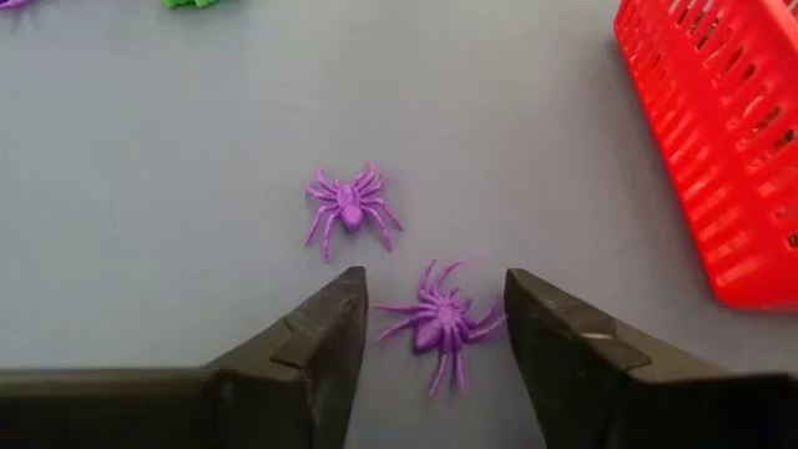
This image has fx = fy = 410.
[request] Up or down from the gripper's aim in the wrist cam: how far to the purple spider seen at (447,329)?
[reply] 0.8 cm down.
